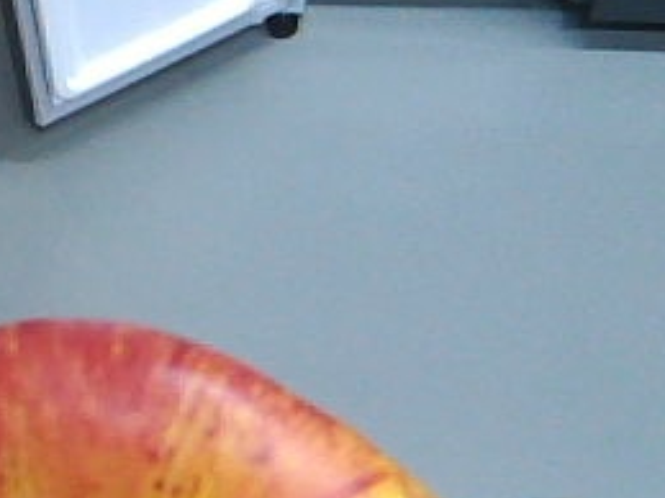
I need to know if the spot at pixel (21, 314) is closer than 2.8 m to the camera.

Yes.

Give the depth of the spot at pixel (78, 240) relative to the camera.

It's roughly 1.48 m from the lens.

Along the viewing direction, how far away is the spot at pixel (3, 363)?

0.10 m or so.

So how far away from us is the spot at pixel (627, 355) in this picture?

1.41 m.

